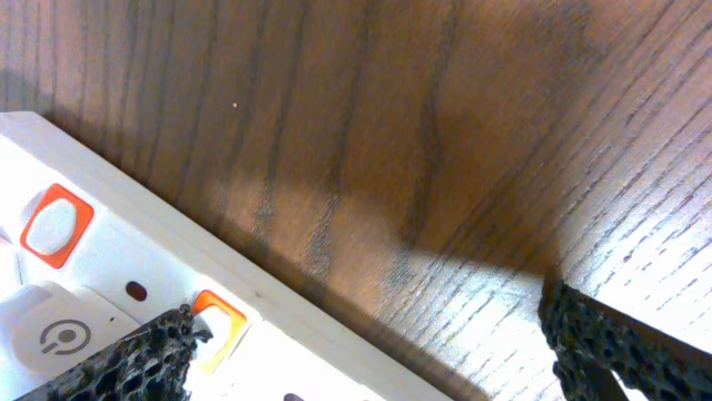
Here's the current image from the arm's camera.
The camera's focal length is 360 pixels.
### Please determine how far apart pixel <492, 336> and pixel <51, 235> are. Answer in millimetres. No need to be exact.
about 132 millimeters

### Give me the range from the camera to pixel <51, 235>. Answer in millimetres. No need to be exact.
about 103 millimeters

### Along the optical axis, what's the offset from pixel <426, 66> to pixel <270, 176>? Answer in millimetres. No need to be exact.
about 21 millimeters

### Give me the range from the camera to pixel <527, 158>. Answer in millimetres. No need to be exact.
about 89 millimeters

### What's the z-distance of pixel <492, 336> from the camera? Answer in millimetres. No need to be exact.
about 107 millimeters

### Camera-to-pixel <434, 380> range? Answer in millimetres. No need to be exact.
about 117 millimeters

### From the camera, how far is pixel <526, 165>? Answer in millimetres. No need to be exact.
about 90 millimeters

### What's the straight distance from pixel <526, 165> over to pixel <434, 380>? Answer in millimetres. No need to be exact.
about 75 millimeters

